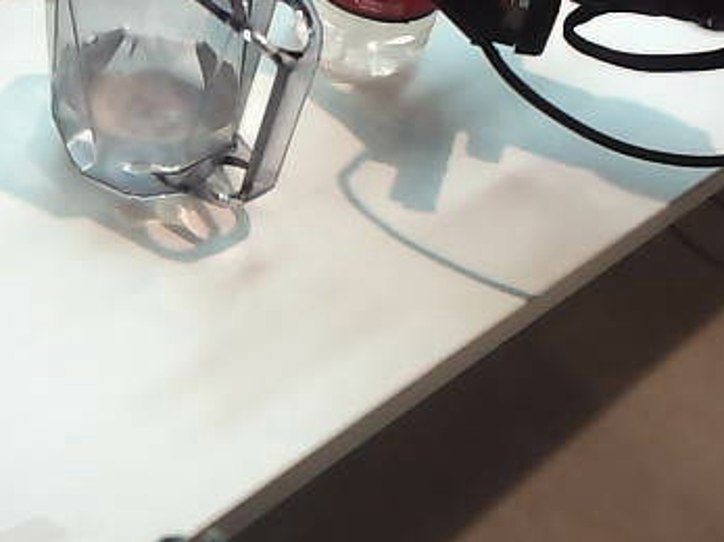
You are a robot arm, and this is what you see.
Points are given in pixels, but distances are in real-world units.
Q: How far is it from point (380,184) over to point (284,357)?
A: 3.8 inches
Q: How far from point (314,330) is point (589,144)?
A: 7.0 inches
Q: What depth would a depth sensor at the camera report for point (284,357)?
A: 12.5 inches
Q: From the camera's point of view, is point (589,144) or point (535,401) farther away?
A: point (535,401)
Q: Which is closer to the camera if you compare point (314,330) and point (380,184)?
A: point (314,330)
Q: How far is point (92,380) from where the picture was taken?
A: 11.6 inches
